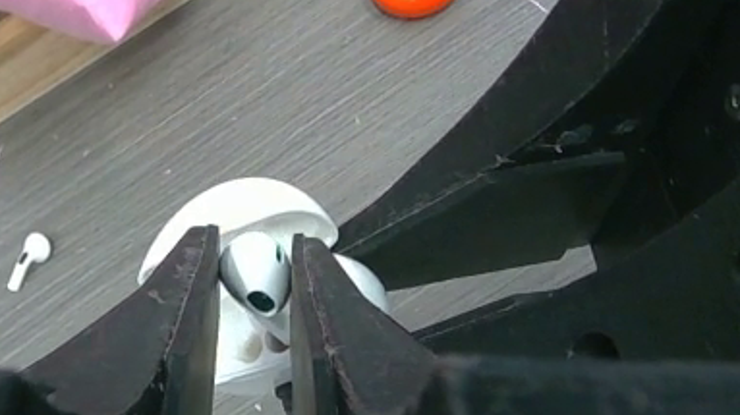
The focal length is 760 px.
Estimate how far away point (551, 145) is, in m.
0.138
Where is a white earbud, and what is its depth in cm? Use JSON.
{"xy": [254, 267], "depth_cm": 15.2}
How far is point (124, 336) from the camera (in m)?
0.092
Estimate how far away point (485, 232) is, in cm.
16.4
